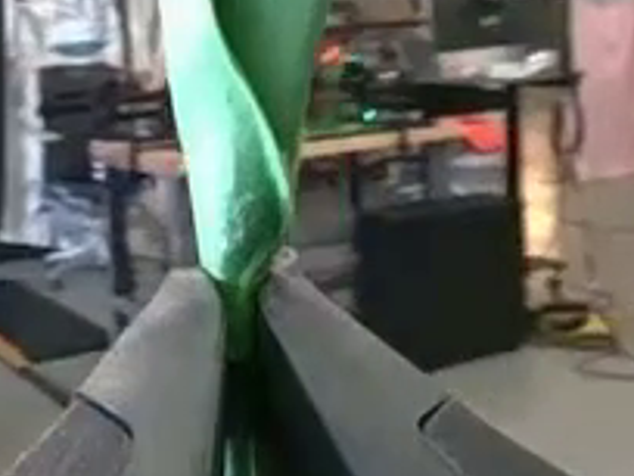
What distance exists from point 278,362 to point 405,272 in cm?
371.3

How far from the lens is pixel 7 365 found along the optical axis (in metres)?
3.844

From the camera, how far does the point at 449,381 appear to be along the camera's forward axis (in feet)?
12.333

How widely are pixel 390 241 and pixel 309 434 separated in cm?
366.5

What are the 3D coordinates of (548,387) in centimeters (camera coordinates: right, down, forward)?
(76.5, 49.7, 366.3)

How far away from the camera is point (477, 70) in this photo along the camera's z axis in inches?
179.15

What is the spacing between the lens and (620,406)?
3497mm

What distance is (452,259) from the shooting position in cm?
387.7

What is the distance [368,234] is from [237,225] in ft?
12.026

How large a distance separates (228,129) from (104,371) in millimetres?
31

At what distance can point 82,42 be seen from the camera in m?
4.807

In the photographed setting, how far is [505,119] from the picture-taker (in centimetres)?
449.6

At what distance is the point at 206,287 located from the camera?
3.91 inches

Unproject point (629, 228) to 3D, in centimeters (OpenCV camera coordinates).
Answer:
(159.8, -6.5, 561.9)

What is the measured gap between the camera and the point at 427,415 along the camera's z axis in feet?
0.249

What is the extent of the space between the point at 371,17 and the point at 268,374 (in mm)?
4708

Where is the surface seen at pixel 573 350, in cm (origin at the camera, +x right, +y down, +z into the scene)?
(94.0, 40.9, 405.5)
